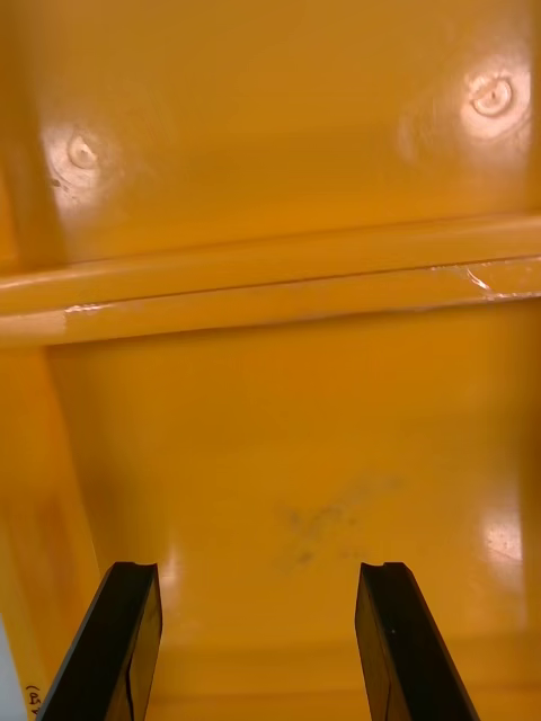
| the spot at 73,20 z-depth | 8.5 inches |
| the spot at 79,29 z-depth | 8.5 inches |
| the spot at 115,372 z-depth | 10.2 inches |
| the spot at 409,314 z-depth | 9.6 inches |
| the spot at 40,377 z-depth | 9.9 inches |
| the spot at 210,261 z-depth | 7.0 inches |
